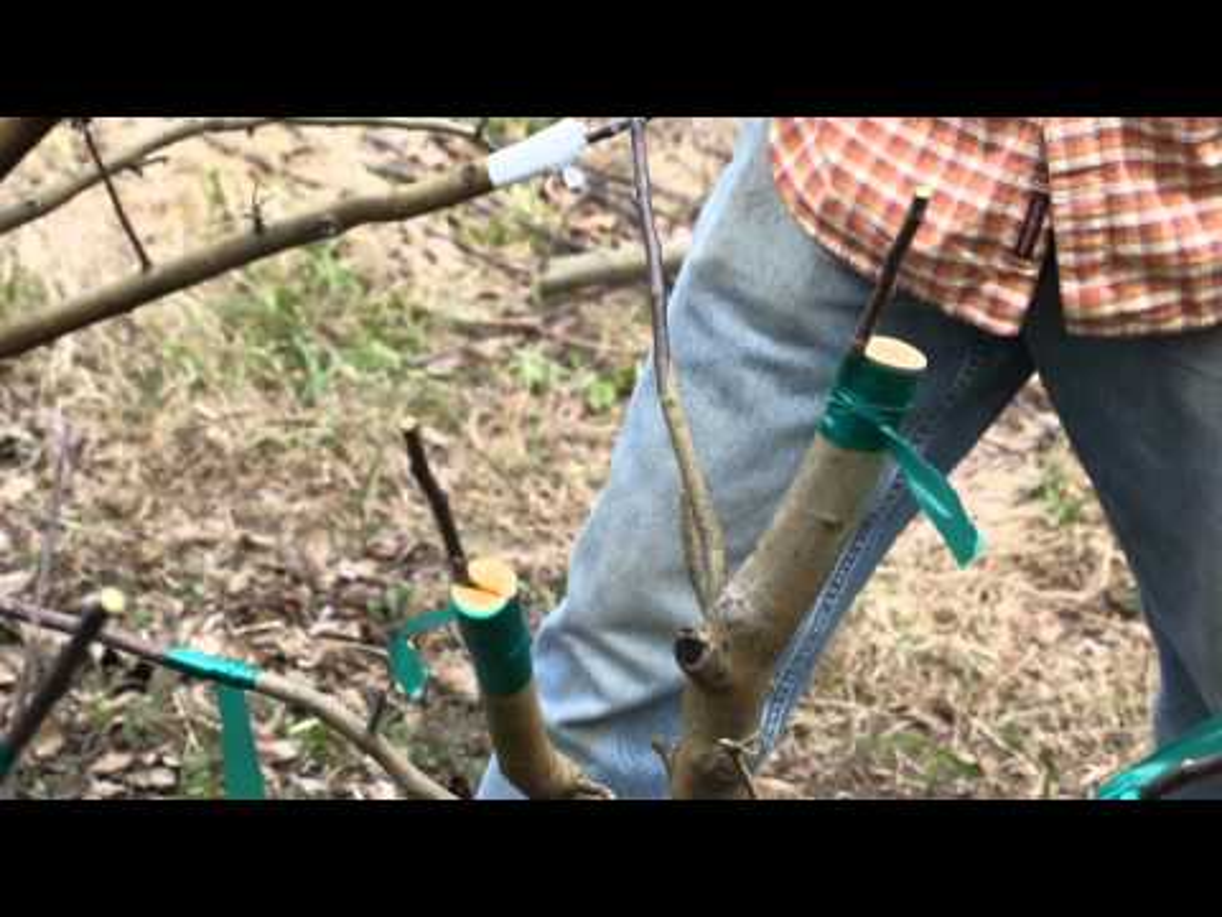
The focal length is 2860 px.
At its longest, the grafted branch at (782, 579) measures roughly 1.0 feet.
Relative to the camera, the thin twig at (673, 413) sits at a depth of 5.5 feet.
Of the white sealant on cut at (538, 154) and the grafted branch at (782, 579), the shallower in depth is the grafted branch.
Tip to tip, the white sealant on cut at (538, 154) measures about 0.2 feet.
